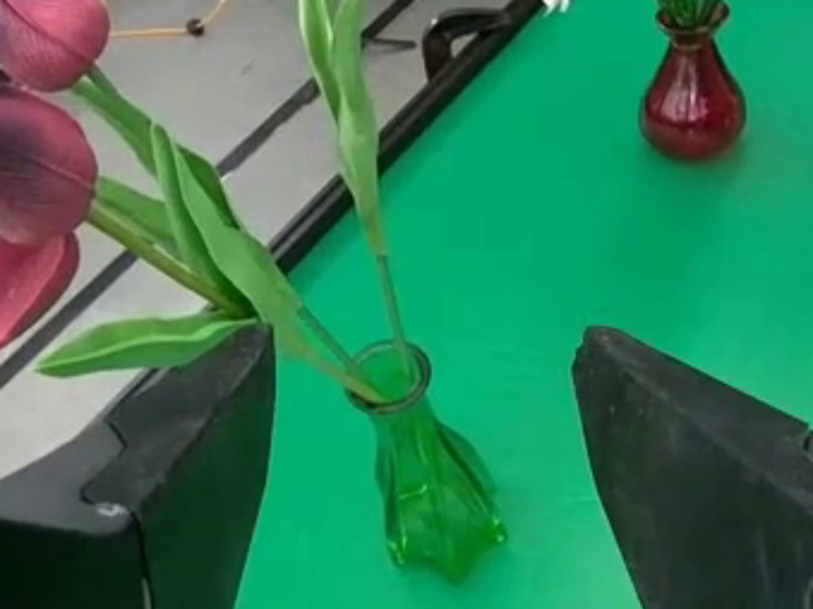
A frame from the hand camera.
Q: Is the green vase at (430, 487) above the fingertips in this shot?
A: No.
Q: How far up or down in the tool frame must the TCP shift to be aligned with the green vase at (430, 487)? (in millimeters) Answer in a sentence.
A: The gripper's vertical error to the green vase at (430, 487), expressed in its own frame, is 169 mm down.
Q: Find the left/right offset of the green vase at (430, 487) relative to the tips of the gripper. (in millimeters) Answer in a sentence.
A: Centering the tool tip on the green vase at (430, 487) calls for a sideways translation of 31 mm to the right.
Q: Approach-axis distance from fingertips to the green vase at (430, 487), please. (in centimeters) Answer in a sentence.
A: The remaining forward travel before the fingers are even with the green vase at (430, 487) is 18.8 cm.
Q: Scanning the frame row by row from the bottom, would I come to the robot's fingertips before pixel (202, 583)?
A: No.
